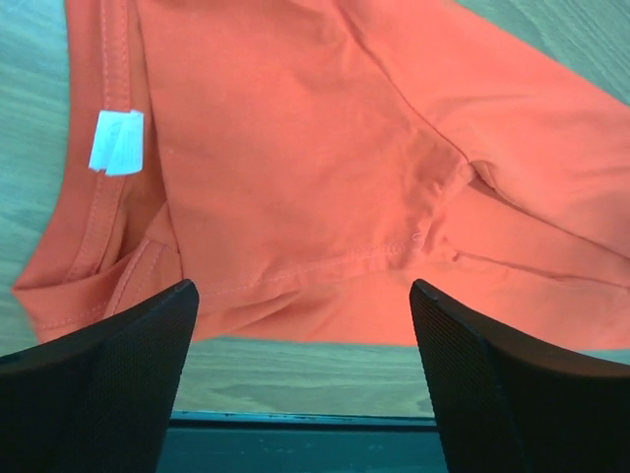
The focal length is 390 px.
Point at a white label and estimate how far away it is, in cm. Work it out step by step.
Location: (115, 142)
Edge pixels: (115, 176), (117, 112)
Size in the image = √((117 − 115)² + (176 − 112)²) = 64 px
Actual size ≈ 2.7 cm
Depth = focal length × actual size / size in the image = 390 × 2.7 / 64 = 16.5 cm
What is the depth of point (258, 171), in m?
0.220
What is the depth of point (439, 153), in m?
0.267
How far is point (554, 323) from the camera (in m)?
0.395
